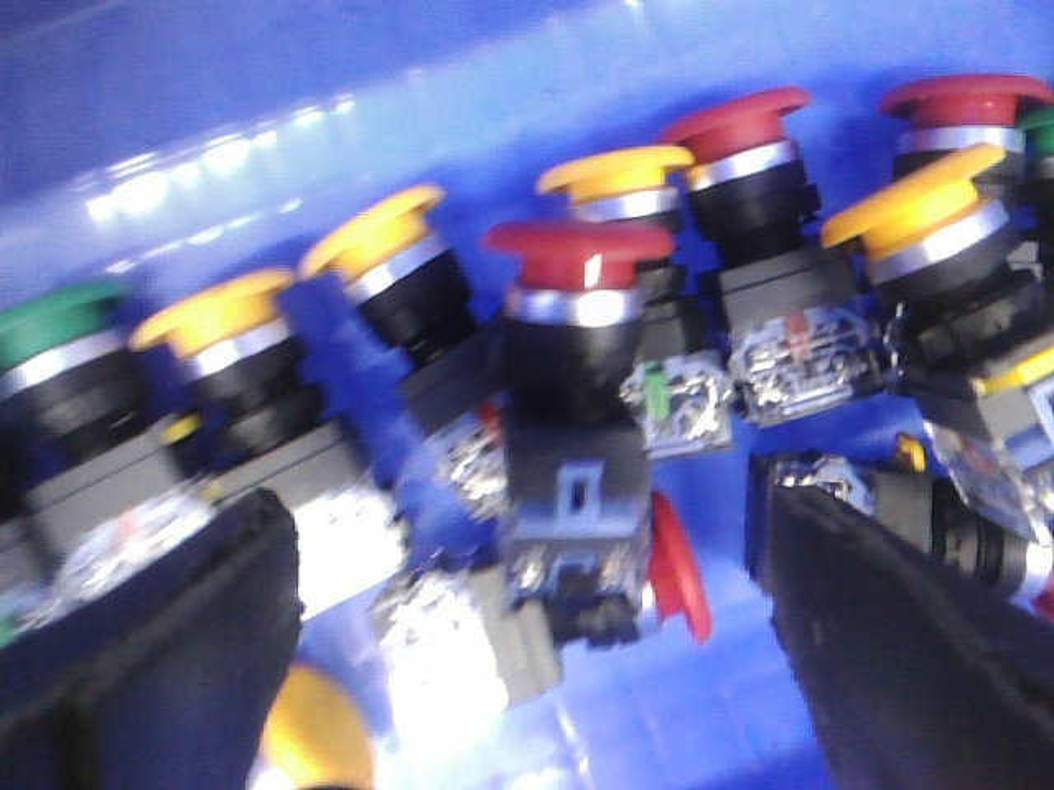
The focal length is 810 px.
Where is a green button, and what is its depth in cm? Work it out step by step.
Location: (60, 316)
Edges: (47, 293), (67, 342)
Size in pixels = √((67 − 47)² + (342 − 293)²) = 53 px
True size ≈ 1.1 cm
Depth = focal length × true size ÷ size in pixels = 810 × 1.1 ÷ 53 = 16.8 cm
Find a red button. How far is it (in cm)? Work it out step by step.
Location: (741, 124)
Edges: (730, 101), (746, 151)
Size in pixels = √((746 − 730)² + (151 − 101)²) = 52 px
True size ≈ 1.2 cm
Depth = focal length × true size ÷ size in pixels = 810 × 1.2 ÷ 52 = 18.7 cm
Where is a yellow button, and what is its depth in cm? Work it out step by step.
Location: (389, 226)
Edges: (308, 277), (444, 193)
Size in pixels = √((444 − 308)² + (277 − 193)²) = 160 px
True size ≈ 3.6 cm
Depth = focal length × true size ÷ size in pixels = 810 × 3.6 ÷ 160 = 18.2 cm
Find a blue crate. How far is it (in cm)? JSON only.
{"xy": [188, 140], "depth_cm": 20.9}
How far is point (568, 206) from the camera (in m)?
0.21
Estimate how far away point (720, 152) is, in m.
0.19
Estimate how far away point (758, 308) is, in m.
0.19
